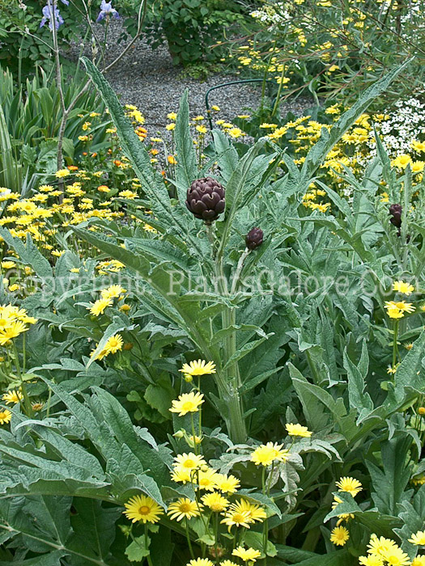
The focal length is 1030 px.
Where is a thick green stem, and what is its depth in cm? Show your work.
Position in the image: (228, 351)
Opposite edges: (209, 226), (238, 443)
Span in the image = sqrt((238 - 209)^2 + (443 - 226)^2) = 219 px
True span: about 38.6 cm
Distance from the camera = focal length * true span / span in the image = 1030 * 38.6 / 219 = 181.5 cm
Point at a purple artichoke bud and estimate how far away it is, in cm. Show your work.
Position in the image: (206, 199)
Opposite edges: (204, 177), (208, 222)
Span in the image = sqrt((208 - 204)^2 + (222 - 177)^2) = 45 px
True span: about 7.3 cm
Distance from the camera = focal length * true span / span in the image = 1030 * 7.3 / 45 = 167.1 cm
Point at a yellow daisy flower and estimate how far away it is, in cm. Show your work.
Position in the image: (142, 509)
Opposite edges: (124, 505), (163, 513)
Span in the image = sqrt((163 - 124)^2 + (513 - 505)^2) = 40 px
True span: about 6.4 cm
Distance from the camera = focal length * true span / span in the image = 1030 * 6.4 / 40 = 164.8 cm
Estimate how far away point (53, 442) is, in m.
1.708
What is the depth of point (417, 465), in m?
1.787
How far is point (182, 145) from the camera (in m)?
1.836
